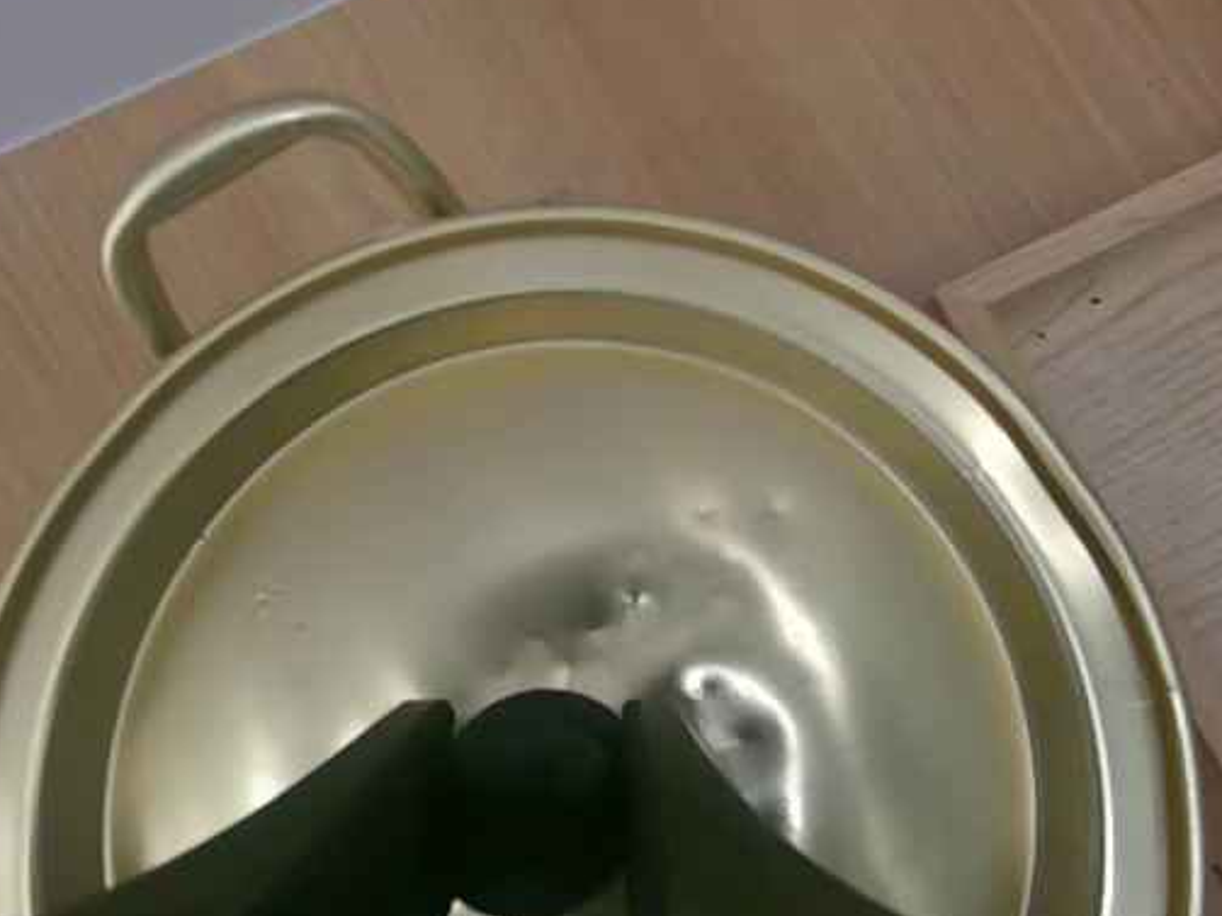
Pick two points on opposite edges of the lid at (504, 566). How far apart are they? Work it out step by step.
Physical span ~ 16.0 cm
Edges: (47, 512), (1164, 646)
Apparent span = sqrt((1164 - 47)**2 + (646 - 512)**2) = 1125 px
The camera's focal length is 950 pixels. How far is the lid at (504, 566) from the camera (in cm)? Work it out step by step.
Depth = focal length * physical span / apparent span = 950 * 16.0 / 1125 = 13.5 cm
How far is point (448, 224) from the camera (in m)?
0.143
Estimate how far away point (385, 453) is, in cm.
14.3
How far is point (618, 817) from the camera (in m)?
0.114
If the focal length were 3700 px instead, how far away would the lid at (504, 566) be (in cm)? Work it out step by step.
Depth = focal length * physical span / apparent span = 3700 * 16.0 / 1125 = 52.6 cm
